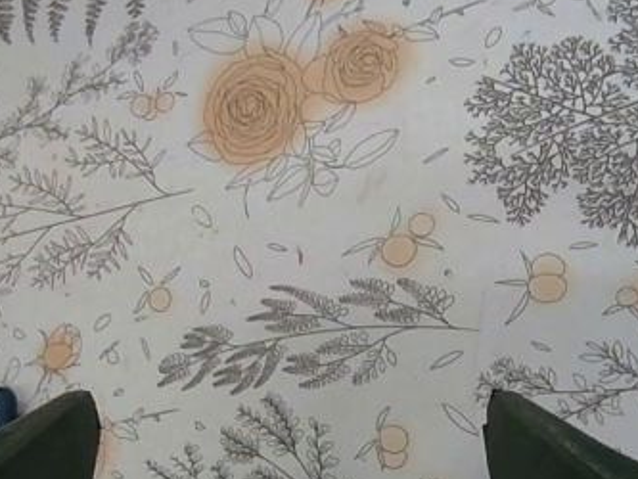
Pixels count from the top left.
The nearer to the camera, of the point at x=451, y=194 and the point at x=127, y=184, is the point at x=451, y=194.
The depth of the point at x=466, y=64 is 25.2 centimetres.
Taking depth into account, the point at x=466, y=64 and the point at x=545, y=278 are 7.5 centimetres apart.
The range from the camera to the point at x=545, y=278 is 22.7 centimetres.
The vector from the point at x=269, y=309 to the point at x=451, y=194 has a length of 7.1 centimetres.
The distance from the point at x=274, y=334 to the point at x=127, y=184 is 8.6 centimetres.
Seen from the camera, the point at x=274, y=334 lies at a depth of 25.3 centimetres.
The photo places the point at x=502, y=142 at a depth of 24.1 centimetres.
